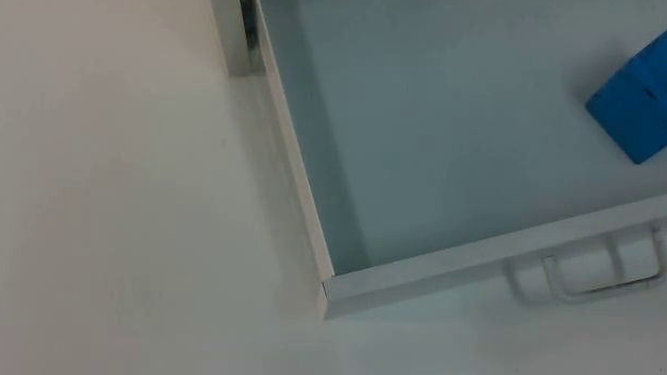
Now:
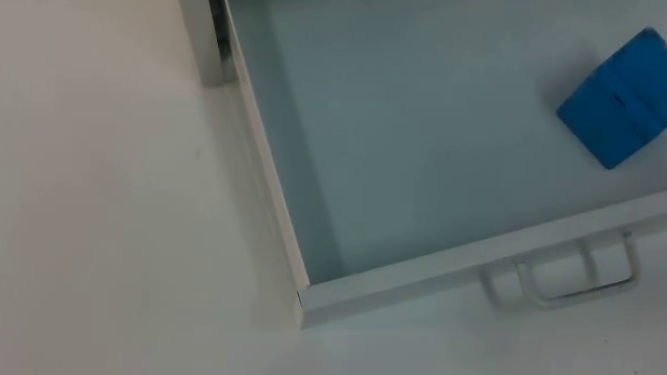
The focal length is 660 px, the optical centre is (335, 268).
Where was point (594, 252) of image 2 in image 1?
[621, 247]
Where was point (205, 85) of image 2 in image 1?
[232, 75]
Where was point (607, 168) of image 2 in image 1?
[635, 162]
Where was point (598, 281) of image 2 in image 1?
[625, 277]
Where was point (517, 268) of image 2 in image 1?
[543, 262]
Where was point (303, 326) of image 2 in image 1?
[326, 317]
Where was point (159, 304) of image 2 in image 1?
[184, 292]
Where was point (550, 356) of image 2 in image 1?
[575, 351]
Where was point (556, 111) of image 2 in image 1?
[584, 105]
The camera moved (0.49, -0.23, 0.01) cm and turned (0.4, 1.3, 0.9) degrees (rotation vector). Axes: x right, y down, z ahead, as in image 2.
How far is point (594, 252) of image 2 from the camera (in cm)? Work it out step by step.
Same point in image 1: (621, 247)
Lens distortion: small
With the camera's turn undone = (621, 247) rotated by (-0.4, -1.3, -0.9) degrees = (603, 247)
Parallax in x = 603 - 594 = 9 px, too small to triangulate
Depth ~ 40.2 cm
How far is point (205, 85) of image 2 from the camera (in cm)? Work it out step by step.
Same point in image 1: (232, 75)
Lens distortion: small
With the camera's turn undone = (232, 75) rotated by (-0.4, -1.3, -0.9) degrees = (214, 81)
Parallax in x = 214 - 205 = 9 px, too small to triangulate
Depth ~ 42.4 cm
